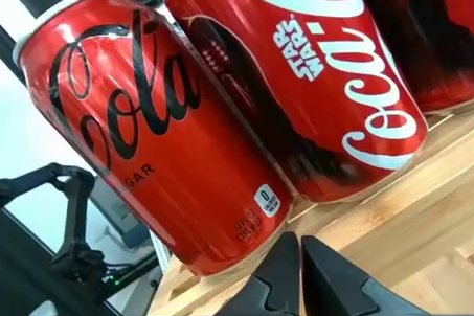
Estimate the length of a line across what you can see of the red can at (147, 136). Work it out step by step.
Physical size ≈ 5.7 cm
Edge pixels: (105, 177), (208, 80)
Apparent size = √((208 − 105)² + (177 − 80)²) = 141 px
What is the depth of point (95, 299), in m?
0.859
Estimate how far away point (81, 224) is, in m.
0.926
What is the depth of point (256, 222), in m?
0.144
